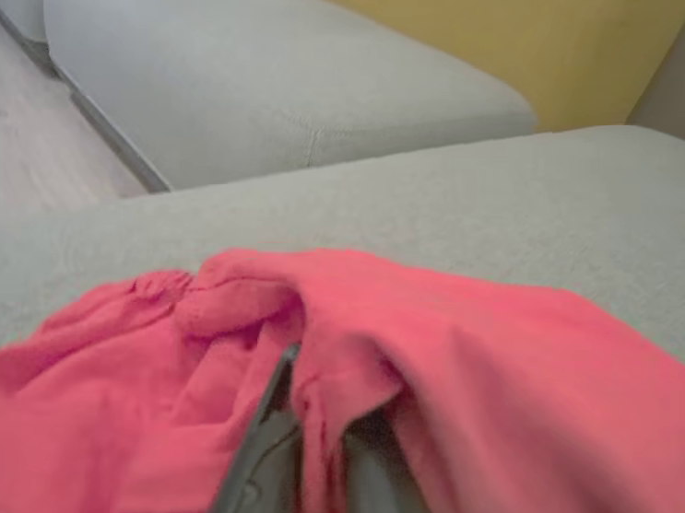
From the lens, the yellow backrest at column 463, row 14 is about 0.983m away.
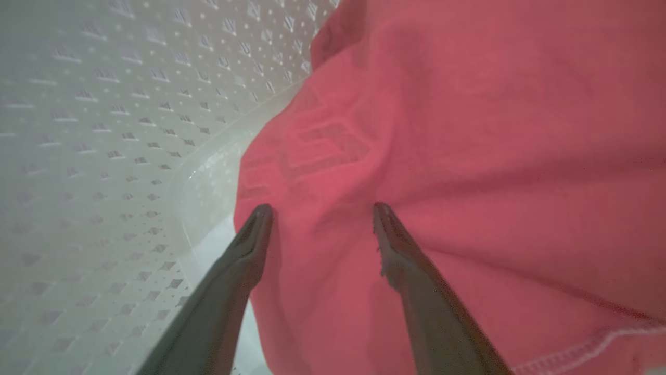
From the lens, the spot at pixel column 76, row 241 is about 0.129m away.
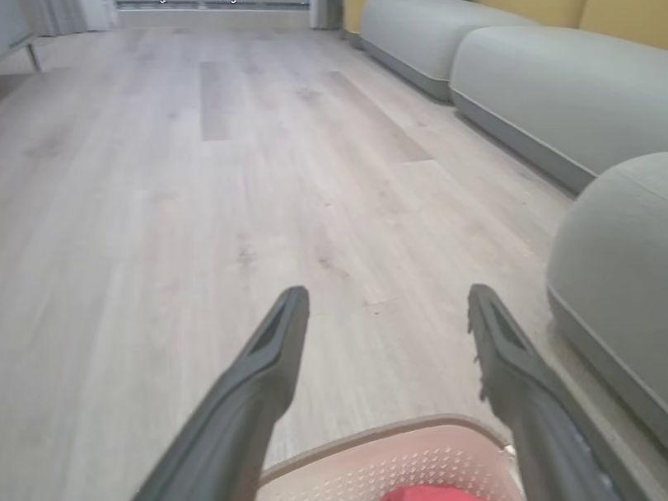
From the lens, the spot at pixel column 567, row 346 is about 0.698m away.
